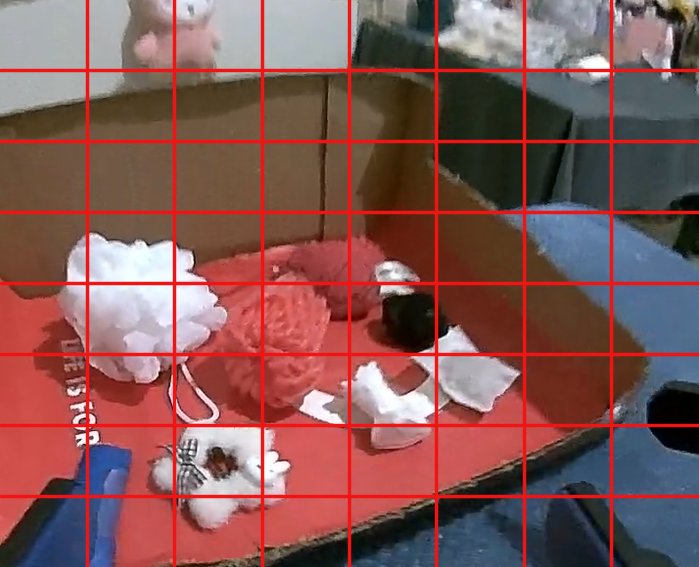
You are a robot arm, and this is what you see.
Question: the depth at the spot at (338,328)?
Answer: 395 mm

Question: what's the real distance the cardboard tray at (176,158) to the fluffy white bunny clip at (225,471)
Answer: 217 mm

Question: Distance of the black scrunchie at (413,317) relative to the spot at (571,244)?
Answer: 234 mm

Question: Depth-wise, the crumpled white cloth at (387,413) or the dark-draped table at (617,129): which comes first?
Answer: the crumpled white cloth

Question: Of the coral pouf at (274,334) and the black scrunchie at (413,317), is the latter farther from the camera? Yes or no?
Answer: yes

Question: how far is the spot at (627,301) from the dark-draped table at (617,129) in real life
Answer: 537 mm

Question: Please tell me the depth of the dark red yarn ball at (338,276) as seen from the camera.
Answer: 397 mm

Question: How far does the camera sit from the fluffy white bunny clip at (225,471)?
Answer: 273 mm

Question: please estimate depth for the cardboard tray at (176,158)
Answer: 390 mm

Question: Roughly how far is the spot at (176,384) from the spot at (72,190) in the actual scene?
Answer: 150 mm

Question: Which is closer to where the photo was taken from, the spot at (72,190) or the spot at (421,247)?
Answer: the spot at (72,190)

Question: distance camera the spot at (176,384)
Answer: 333 mm

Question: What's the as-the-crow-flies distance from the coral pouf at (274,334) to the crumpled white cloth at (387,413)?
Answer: 71 mm

